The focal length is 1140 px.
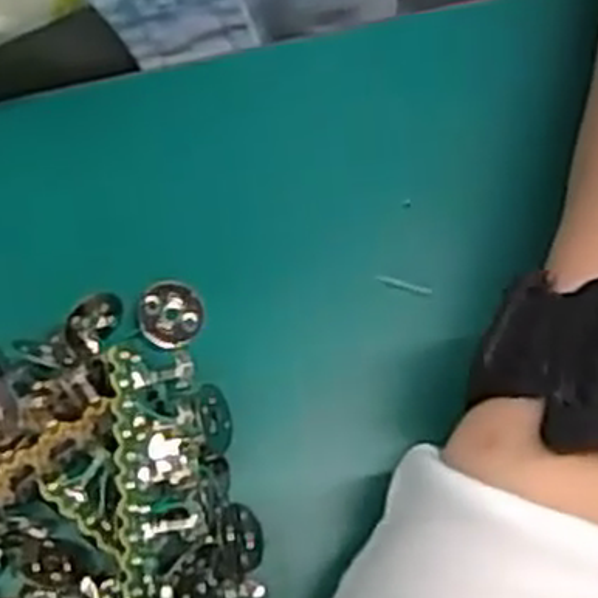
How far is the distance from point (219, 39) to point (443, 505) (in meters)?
0.15

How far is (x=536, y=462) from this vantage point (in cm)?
18.8

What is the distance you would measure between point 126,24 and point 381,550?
0.14m

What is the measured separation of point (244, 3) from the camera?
0.28 metres

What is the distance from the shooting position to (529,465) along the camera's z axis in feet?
0.62

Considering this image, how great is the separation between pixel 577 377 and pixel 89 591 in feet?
0.39

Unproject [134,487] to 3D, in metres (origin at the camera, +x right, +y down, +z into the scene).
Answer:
(-0.034, 0.039, 0.234)

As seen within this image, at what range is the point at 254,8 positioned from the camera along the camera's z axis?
0.28 metres

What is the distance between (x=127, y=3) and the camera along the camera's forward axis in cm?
25.8

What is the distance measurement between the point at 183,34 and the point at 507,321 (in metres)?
0.12

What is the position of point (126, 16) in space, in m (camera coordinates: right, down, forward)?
(-0.039, -0.064, 0.263)

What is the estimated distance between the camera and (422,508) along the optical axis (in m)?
0.20

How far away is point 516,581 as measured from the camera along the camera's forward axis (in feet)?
0.59

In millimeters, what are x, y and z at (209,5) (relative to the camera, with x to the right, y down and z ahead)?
(-21, -69, 275)

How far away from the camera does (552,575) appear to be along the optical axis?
0.18 m

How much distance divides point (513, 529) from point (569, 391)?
2.5cm

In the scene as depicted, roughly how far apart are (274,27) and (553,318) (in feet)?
0.43

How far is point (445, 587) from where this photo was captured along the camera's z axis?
18.6 centimetres
